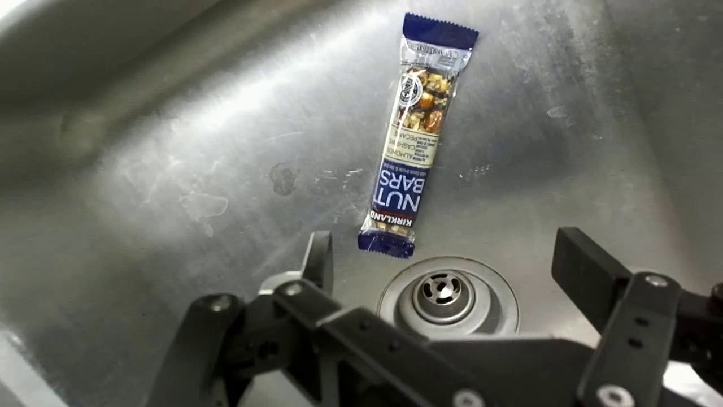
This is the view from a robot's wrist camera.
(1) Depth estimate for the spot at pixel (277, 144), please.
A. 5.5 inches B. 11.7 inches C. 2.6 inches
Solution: B
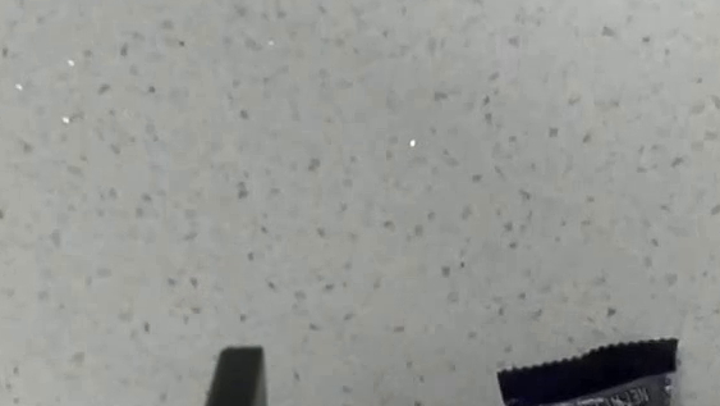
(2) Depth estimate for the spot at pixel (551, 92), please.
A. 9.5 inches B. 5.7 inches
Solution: A
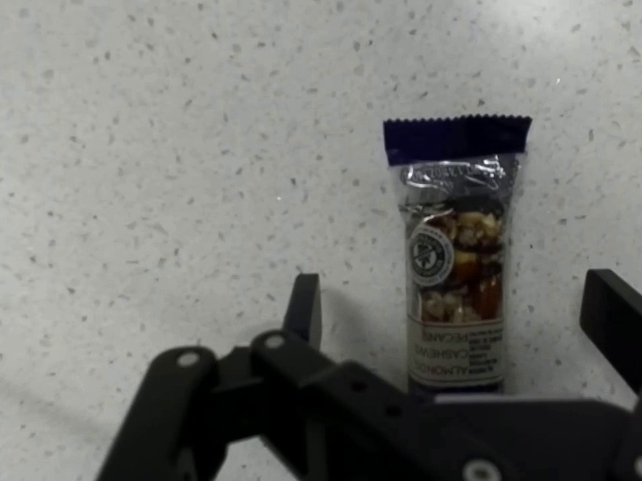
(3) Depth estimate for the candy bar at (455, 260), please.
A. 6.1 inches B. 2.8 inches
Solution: A
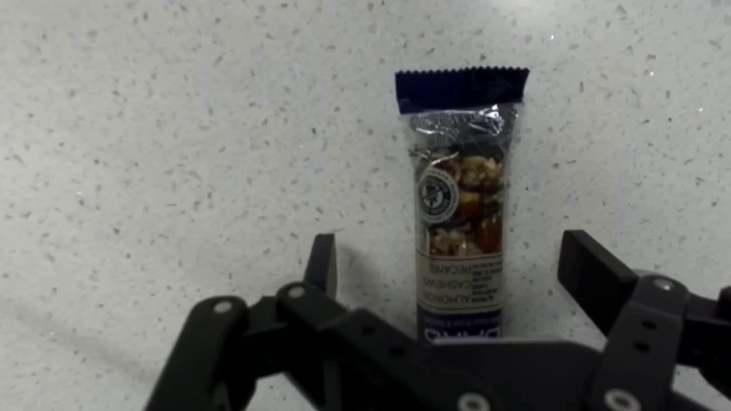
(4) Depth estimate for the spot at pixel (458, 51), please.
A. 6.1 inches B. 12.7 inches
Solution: A
